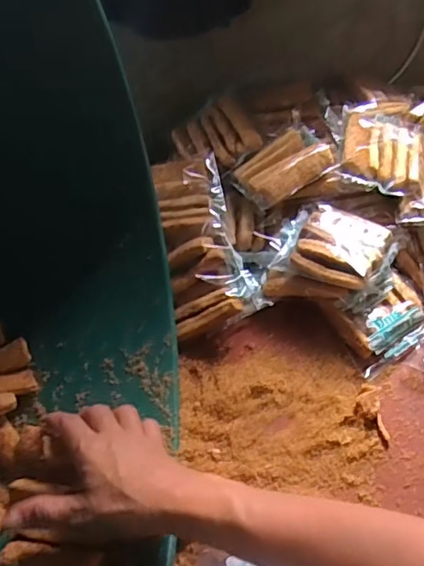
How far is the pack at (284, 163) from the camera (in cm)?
54.9
